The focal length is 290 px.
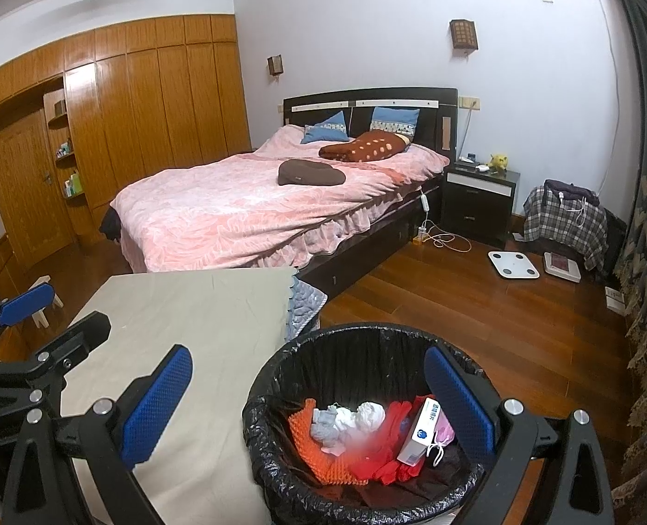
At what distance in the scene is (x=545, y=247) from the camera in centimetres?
144.1

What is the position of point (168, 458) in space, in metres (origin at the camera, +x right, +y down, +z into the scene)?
(-0.200, 0.256, 0.263)

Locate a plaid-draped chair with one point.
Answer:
(561, 225)

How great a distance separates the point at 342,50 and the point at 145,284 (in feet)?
8.381

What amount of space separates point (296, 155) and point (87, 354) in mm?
2135

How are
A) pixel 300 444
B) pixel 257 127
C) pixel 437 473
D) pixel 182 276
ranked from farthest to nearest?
pixel 257 127 > pixel 182 276 > pixel 300 444 > pixel 437 473

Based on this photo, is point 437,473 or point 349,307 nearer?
point 437,473

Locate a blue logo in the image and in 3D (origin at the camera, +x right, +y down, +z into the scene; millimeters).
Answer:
(421,434), at (138, 233, 320)

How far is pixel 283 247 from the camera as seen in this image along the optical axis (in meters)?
1.036

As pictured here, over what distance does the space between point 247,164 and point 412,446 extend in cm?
195.2

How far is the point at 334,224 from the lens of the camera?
120.6 cm

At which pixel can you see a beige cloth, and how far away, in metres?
[197,317], 0.520 metres

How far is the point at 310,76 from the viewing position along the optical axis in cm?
244.5

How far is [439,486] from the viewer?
243mm

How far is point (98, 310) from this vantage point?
0.546 m

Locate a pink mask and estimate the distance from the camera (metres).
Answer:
[444, 431], 0.320 metres

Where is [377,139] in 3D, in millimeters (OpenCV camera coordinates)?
(363, -815, 1741)

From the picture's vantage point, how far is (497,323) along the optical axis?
1072 millimetres

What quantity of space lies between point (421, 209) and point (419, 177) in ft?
0.664

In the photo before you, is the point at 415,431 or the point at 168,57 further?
the point at 168,57

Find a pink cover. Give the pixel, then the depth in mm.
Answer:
[261,207], 1023 mm

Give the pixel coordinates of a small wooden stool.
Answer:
[40,319]

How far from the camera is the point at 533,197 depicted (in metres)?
1.400
